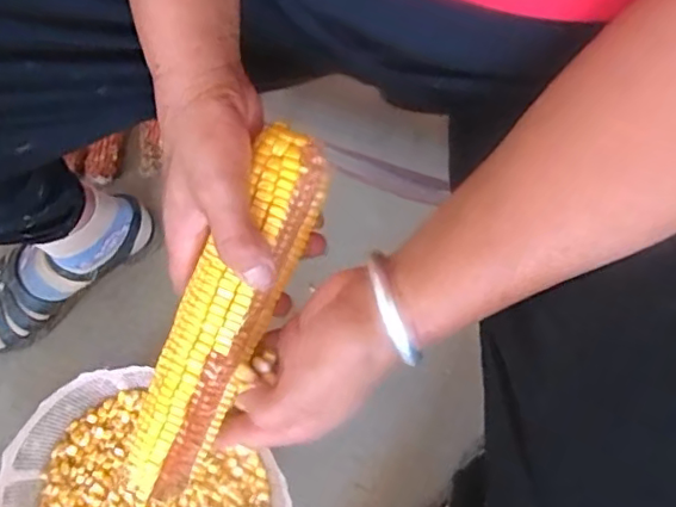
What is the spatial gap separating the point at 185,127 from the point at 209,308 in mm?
96

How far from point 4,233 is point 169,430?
0.756ft

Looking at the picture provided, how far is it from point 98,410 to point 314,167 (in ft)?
1.440

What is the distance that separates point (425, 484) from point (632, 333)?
1.534 ft

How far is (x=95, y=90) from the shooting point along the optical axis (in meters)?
0.366

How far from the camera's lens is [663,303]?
286mm

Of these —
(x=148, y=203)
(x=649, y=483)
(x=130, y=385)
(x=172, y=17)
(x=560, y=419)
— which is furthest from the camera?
(x=148, y=203)

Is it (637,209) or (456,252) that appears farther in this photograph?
(456,252)

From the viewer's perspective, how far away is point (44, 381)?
70.1cm

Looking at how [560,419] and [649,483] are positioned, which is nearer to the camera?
[649,483]

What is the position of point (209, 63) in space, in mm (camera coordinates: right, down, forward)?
(-66, -96, 330)

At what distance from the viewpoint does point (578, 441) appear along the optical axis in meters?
0.281

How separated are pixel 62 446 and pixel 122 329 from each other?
0.463ft

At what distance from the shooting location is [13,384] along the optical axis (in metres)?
0.701

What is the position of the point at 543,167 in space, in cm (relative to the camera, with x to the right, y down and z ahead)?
(8.7, -3.7, 29.8)

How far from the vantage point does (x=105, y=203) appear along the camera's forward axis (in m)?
0.632

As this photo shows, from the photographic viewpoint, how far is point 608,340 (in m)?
0.290

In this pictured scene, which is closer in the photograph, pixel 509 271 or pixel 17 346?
pixel 509 271

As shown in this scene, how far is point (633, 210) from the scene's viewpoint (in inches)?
11.13

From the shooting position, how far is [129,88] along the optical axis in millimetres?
378

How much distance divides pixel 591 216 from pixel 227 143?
16.7 cm

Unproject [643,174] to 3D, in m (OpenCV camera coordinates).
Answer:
(0.119, -0.031, 0.278)

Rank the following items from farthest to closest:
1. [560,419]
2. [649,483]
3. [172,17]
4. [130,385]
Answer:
[130,385]
[172,17]
[560,419]
[649,483]
